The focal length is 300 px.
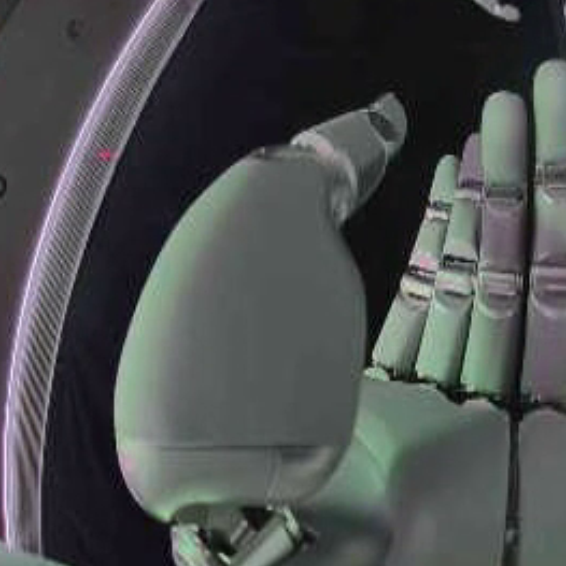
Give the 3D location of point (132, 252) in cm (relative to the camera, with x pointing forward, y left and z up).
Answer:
(111.5, 61.0, 7.3)

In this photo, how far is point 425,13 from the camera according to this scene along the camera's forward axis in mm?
673

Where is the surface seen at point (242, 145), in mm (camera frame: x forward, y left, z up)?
(939, 149, 363)

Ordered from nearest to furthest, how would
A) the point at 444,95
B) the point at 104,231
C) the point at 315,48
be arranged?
the point at 444,95, the point at 315,48, the point at 104,231

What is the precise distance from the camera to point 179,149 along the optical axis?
3.585ft

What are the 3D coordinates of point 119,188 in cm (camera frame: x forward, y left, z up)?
(123.5, 77.2, 30.7)

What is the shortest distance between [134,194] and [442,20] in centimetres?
130.0

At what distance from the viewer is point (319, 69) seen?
83.5 centimetres

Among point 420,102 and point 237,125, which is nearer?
point 420,102

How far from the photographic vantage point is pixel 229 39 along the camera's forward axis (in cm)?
110.2

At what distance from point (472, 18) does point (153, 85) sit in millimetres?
1440

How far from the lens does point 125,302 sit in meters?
1.097

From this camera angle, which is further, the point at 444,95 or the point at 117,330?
the point at 117,330

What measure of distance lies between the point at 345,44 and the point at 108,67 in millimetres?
1152

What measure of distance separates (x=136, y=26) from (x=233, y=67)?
70.7cm

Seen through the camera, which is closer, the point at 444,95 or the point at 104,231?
the point at 444,95

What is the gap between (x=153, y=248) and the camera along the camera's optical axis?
1.050 metres

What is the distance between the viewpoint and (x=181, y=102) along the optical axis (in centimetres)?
115.8

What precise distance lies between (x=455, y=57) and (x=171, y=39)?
1418mm

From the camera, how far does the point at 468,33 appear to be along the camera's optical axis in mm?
596

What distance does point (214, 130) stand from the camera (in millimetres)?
1020

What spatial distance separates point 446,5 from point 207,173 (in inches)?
37.17

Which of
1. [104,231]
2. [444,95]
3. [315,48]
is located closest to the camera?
[444,95]
